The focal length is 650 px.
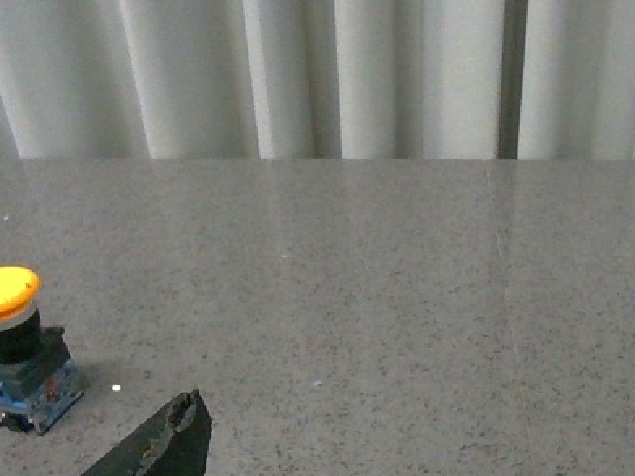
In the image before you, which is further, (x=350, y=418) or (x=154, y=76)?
(x=154, y=76)

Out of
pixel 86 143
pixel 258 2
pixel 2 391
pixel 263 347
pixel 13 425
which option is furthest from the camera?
pixel 86 143

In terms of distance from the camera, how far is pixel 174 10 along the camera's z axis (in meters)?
0.63

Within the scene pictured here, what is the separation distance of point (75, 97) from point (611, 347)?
22.58 inches

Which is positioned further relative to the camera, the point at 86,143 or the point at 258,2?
the point at 86,143

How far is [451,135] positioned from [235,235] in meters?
0.26

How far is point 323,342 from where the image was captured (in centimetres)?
37.9

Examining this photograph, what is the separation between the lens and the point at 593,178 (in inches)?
22.61

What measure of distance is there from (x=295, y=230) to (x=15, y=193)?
275mm

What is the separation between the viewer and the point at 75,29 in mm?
667

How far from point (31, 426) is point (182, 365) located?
79mm

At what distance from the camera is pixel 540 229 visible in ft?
1.61

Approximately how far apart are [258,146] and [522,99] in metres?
0.28

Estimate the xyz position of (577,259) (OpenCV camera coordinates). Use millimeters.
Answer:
(186, 15, 443)

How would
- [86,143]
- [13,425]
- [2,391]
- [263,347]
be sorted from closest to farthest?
[2,391] < [13,425] < [263,347] < [86,143]

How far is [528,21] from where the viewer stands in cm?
57.8

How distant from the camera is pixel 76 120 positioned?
704 millimetres

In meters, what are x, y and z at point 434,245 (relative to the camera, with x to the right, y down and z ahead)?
(0.088, 0.006, 0.476)

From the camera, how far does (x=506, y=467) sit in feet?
0.93

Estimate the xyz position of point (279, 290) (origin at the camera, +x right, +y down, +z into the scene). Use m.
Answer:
(-0.024, 0.035, 0.435)

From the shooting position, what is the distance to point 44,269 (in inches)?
19.05

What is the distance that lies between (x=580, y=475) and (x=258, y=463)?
148 millimetres

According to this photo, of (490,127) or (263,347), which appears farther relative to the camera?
(490,127)
